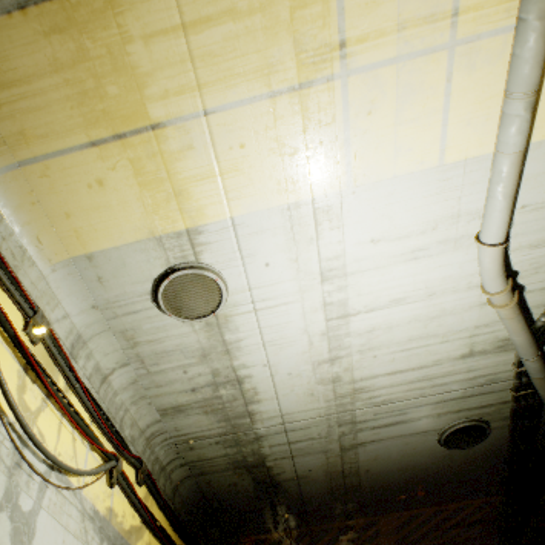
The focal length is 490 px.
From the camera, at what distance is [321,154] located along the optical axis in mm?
4862

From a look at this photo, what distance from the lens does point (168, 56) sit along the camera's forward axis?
13.6 ft

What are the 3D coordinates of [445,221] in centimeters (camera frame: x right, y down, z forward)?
(179, -48, 555)

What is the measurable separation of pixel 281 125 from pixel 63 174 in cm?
202

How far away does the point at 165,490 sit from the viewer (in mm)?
7463

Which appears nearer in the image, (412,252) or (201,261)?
(201,261)

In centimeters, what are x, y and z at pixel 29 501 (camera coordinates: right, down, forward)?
(-206, 194, 374)

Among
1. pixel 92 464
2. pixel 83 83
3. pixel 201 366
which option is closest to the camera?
pixel 83 83

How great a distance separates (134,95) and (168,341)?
289cm

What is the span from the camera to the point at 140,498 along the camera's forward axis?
6.05m

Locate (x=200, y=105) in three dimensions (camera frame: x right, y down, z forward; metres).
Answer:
(-0.64, -1.38, 4.41)

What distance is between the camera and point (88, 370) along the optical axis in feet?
18.6

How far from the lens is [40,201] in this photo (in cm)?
466

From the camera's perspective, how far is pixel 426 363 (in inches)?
274

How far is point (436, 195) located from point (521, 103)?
3.44ft

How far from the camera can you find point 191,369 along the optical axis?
20.9 ft

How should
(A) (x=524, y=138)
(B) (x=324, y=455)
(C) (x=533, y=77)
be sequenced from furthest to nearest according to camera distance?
(B) (x=324, y=455) → (A) (x=524, y=138) → (C) (x=533, y=77)

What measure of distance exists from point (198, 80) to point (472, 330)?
15.2 feet

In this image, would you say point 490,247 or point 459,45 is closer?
point 459,45

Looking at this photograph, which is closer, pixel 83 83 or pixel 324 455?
pixel 83 83

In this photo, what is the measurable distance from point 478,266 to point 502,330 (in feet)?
4.80

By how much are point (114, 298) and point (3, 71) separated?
2.41m

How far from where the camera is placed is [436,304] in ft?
20.6
